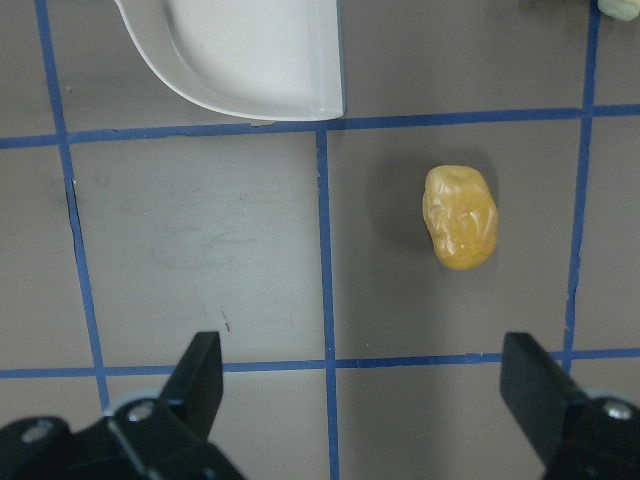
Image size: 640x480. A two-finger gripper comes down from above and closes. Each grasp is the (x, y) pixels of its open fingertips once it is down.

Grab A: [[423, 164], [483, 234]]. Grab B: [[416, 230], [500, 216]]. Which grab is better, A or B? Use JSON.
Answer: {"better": "B", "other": "finger_hits_object"}

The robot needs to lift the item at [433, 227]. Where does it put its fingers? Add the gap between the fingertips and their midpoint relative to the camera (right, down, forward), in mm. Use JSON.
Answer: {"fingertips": [[414, 226], [499, 201]], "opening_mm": 80, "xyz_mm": [121, -22, 424]}

